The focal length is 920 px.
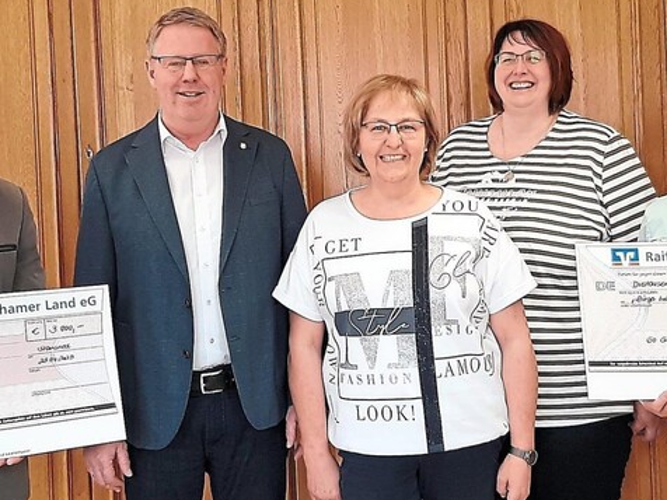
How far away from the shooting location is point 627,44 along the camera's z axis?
8.71 feet

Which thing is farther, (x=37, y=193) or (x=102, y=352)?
(x=37, y=193)

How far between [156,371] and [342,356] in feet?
1.48

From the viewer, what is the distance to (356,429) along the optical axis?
1.84 metres

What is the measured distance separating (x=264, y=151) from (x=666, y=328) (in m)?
0.99

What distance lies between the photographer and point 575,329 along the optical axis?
7.03 feet

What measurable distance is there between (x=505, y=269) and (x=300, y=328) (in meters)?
0.45

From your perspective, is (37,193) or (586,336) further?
(37,193)

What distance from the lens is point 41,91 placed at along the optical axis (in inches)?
106

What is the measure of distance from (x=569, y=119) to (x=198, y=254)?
966 millimetres

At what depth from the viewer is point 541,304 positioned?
215cm

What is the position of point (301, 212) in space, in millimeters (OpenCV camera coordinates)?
(-75, -89, 2176)

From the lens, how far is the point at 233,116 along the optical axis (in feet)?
8.88

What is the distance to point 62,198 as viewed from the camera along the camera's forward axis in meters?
2.73

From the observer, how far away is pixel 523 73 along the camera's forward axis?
7.38 feet

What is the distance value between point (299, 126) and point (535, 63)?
75 centimetres

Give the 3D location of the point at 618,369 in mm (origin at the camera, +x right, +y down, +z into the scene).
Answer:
(618, 258, 1988)

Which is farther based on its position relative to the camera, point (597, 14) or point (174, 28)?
point (597, 14)

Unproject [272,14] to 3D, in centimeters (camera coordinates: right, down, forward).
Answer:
(-18, -69, 269)

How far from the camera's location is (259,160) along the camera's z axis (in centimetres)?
217

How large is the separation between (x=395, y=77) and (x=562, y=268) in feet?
1.98
